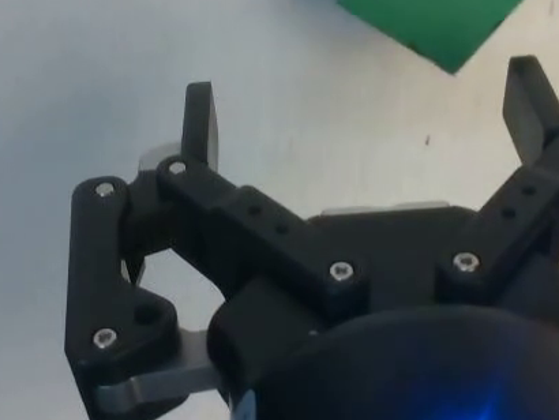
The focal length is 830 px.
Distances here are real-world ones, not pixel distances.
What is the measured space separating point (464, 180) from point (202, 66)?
12.8 cm

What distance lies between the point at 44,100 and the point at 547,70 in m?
0.201

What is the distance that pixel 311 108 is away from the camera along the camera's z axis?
339 millimetres

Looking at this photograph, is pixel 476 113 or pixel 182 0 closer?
pixel 182 0

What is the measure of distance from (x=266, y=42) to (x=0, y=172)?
5.05 inches

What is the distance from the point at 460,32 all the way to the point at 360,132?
4.73 inches

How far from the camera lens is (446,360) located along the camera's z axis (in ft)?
0.367

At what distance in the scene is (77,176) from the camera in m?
0.355

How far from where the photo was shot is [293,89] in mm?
333

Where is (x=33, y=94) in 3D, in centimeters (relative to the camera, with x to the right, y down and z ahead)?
(-9.8, -4.6, 32.8)

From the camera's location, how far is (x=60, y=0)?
0.303 metres

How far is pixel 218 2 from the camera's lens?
30.7 cm

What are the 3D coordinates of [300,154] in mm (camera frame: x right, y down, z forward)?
(9, -24, 354)

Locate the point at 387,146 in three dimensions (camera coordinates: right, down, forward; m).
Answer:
(0.046, -0.027, 0.354)

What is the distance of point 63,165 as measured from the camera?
350mm

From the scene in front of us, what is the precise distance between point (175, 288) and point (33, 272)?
67 millimetres

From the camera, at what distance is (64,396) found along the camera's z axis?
1.476 feet

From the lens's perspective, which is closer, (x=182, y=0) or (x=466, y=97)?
(x=182, y=0)

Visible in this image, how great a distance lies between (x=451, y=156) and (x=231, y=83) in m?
0.102

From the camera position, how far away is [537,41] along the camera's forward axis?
0.326 metres
